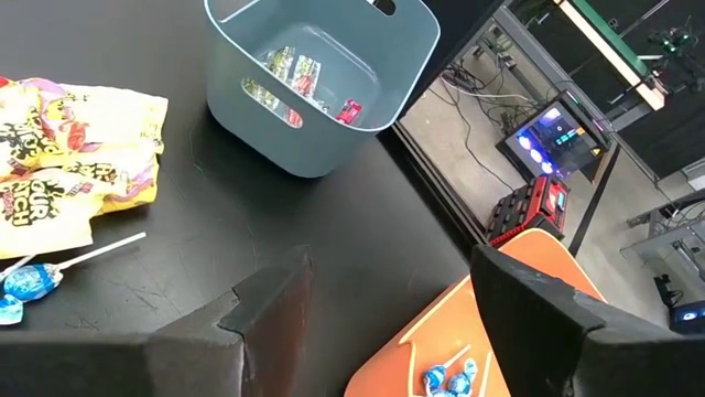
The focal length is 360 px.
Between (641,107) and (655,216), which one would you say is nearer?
(641,107)

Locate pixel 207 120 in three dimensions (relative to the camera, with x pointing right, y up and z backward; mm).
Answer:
(-152, 80, -362)

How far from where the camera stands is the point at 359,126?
0.457 m

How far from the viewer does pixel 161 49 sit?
1.233ft

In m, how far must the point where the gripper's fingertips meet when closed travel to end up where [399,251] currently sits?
0.306

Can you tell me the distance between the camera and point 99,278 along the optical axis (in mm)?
246

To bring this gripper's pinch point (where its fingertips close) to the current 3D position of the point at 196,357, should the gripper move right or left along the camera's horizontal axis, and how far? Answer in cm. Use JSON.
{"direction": "left", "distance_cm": 3.0}

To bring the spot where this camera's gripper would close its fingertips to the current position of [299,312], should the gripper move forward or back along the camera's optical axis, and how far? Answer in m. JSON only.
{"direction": "back", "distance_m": 0.019}

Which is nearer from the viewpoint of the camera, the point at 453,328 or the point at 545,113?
the point at 453,328

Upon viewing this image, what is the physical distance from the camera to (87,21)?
1.132 feet

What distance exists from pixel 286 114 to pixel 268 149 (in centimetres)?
4.8

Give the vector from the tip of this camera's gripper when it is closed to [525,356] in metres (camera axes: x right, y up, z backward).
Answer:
(0.027, -0.016, 0.031)

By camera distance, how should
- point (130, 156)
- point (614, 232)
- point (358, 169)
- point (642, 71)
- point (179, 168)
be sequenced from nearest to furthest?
point (130, 156) → point (179, 168) → point (358, 169) → point (642, 71) → point (614, 232)

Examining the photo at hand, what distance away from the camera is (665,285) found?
264.8 centimetres

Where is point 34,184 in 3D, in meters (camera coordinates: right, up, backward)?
(-0.198, 0.009, -0.218)

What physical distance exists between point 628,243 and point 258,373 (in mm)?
3551

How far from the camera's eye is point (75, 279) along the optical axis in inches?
9.41

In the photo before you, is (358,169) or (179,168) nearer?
(179,168)

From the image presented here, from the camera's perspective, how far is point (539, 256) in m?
0.374

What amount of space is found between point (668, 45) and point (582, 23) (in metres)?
0.874

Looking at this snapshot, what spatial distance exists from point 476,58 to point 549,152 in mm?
1061

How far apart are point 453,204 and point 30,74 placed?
464mm

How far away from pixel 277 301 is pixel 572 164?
283.4 cm

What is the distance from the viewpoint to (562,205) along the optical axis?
1712mm

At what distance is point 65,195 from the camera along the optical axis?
223 mm

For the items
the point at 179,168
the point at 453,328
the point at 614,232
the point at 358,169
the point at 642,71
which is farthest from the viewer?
the point at 614,232

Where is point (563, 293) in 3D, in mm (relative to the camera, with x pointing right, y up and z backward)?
(42, -19, -73)
